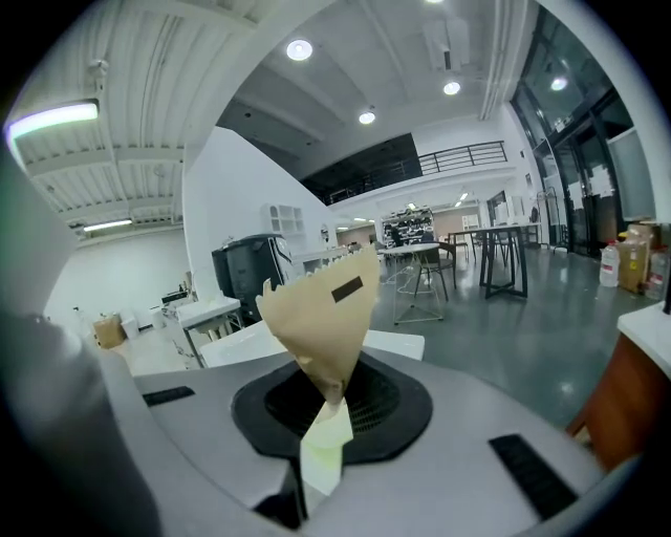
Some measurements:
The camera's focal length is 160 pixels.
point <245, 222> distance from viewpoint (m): 2.71
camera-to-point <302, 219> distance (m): 3.76
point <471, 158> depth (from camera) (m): 3.91
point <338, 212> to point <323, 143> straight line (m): 3.54
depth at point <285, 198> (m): 3.59
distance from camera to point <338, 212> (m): 7.01
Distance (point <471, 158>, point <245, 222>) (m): 7.13
